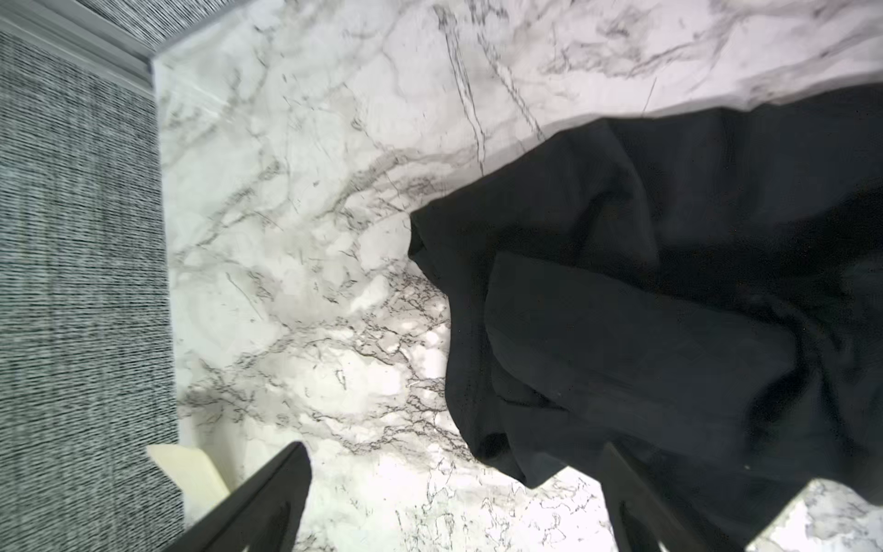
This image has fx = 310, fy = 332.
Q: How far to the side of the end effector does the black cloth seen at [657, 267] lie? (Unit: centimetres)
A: right 12.2
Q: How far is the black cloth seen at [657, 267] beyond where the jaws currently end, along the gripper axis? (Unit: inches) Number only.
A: 4.1
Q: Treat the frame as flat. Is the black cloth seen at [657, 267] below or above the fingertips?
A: above
